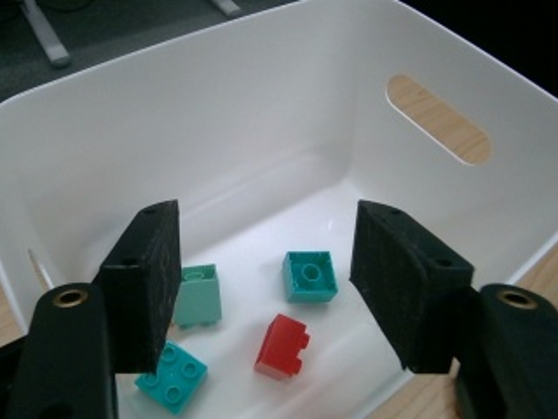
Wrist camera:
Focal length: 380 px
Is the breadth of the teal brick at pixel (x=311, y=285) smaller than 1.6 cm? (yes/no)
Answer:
no
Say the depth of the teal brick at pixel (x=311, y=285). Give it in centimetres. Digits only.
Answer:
26.0
